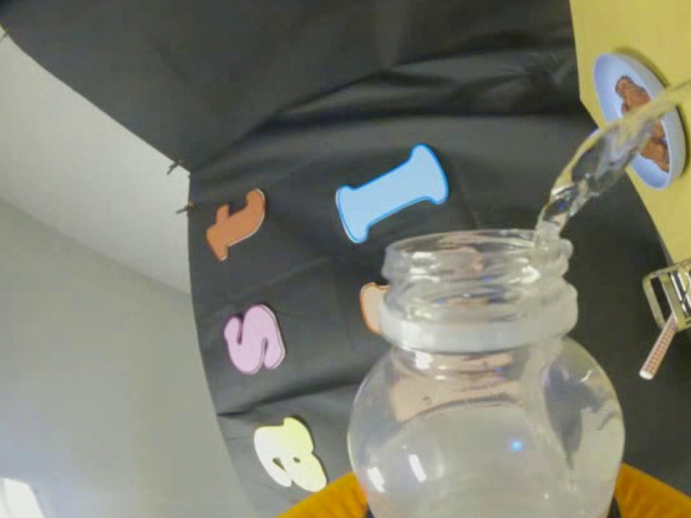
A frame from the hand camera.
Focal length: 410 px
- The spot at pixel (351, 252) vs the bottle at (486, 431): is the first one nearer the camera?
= no
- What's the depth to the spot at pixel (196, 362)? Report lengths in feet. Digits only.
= 6.5
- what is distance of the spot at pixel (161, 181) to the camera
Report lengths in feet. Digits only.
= 5.4
